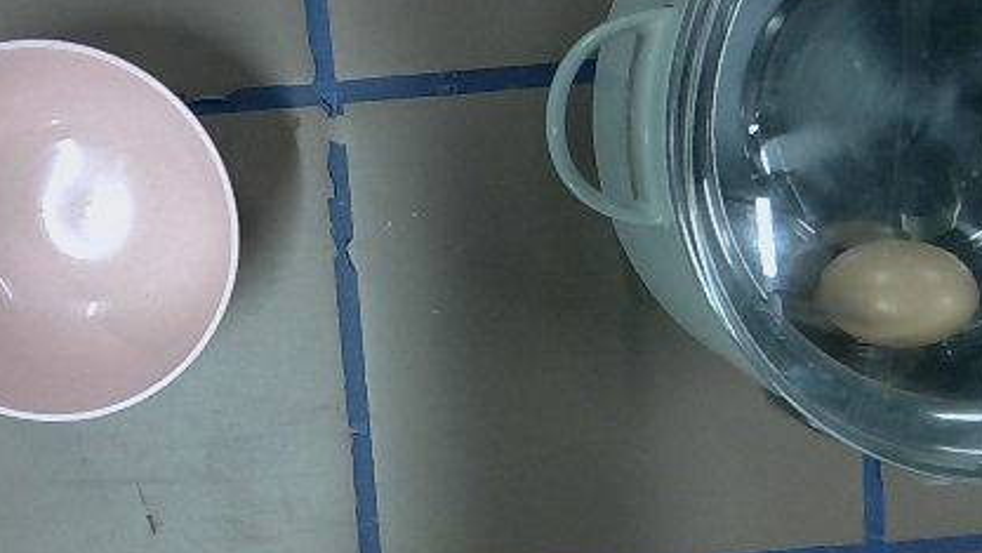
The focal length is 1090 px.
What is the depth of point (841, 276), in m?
0.436
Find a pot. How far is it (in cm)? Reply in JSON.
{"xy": [870, 45], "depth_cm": 43.3}
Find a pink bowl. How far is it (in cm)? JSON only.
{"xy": [48, 217], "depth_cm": 48.1}
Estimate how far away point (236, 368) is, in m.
0.502
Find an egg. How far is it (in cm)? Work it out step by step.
Position in the image: (896, 292)
Edges: (896, 241), (896, 347)
Size in the image = 347 - 241 = 106 px
Real size: about 4.1 cm
Distance from the camera = focal length * real size / size in the image = 1090 * 4.1 / 106 = 42.2 cm
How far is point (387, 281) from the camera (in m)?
0.495
